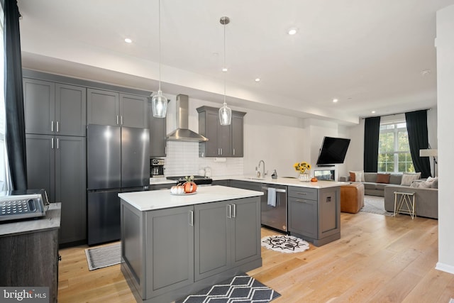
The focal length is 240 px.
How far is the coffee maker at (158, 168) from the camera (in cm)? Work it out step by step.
Opposite edges: (157, 158), (157, 176)
Actual span: about 35.6 cm
Apparent span = 176 - 158 = 18 px
Distance = focal length * actual span / apparent span = 240 * 35.6 / 18 = 474.7 cm
